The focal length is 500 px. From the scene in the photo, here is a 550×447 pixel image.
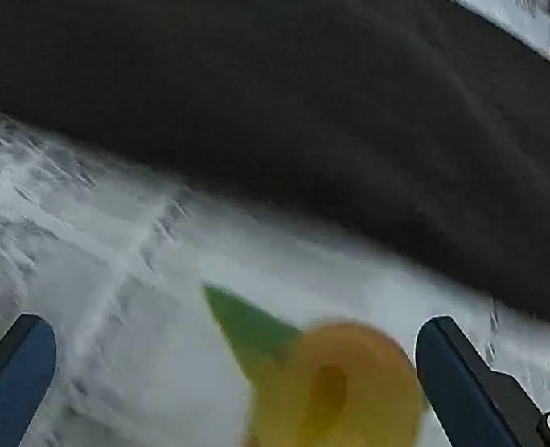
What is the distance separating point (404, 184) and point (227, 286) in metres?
0.08

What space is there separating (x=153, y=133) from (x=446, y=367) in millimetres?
107

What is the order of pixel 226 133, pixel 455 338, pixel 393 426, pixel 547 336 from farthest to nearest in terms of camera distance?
pixel 547 336 → pixel 226 133 → pixel 393 426 → pixel 455 338

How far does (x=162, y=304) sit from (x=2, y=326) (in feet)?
0.14

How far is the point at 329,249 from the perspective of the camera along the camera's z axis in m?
0.16

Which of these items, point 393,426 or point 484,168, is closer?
point 393,426

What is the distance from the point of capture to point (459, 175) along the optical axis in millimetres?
188

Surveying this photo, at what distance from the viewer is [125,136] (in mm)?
147

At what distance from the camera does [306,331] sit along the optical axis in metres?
0.14

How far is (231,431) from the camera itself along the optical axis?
117 mm

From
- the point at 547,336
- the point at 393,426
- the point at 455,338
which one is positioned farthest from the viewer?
the point at 547,336

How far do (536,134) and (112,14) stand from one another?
227mm

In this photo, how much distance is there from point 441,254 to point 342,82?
7.7cm

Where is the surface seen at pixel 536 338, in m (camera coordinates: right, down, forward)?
(0.105, 0.047, 0.176)

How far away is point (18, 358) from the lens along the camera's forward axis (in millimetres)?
86

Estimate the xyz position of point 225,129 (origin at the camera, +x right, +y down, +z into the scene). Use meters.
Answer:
(-0.016, -0.030, 0.156)

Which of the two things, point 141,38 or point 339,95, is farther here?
point 339,95

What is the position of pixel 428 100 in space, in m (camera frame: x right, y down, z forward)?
(0.067, -0.053, 0.204)

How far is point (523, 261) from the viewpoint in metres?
0.18

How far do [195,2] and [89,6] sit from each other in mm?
44

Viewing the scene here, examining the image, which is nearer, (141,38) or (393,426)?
(393,426)

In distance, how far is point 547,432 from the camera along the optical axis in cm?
7.1

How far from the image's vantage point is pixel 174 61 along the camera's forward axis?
163 mm
